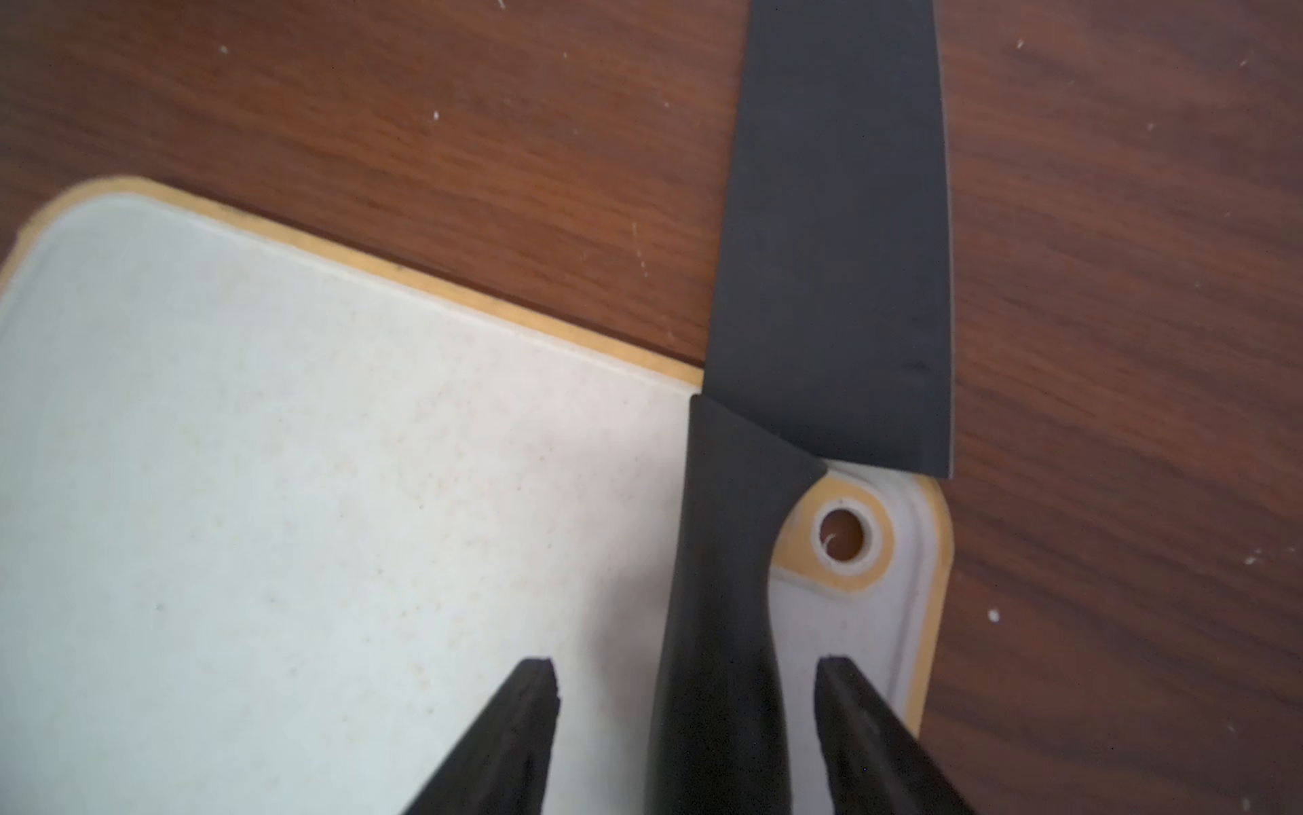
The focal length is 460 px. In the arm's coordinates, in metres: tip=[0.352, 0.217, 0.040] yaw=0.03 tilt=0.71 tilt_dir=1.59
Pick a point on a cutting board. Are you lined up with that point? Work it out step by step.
Cutting board: pixel (341, 479)
Spot straight below the gripper: (665, 657)
Gap right in the image: about -0.088 m
Gap up in the image: about 0.039 m
Image right, in the arm's axes = (cos(yaw), sin(yaw)) = (cos(0.03), sin(0.03)) = (1.000, 0.030)
Image up, in the arm's axes = (-sin(yaw), cos(yaw)) = (-0.030, 1.000)
Move = gap right * image right + gap up * image up = -0.088 * (1.000, 0.030) + 0.039 * (-0.030, 1.000) = (-0.089, 0.036) m
Goal = tip + move = (0.352, 0.217) + (-0.089, 0.036) = (0.263, 0.253) m
Length of the move = sqrt((-0.089)^2 + 0.036^2) = 0.096 m
Lined up (within 0.02 m)? 0.096 >= 0.02, so no
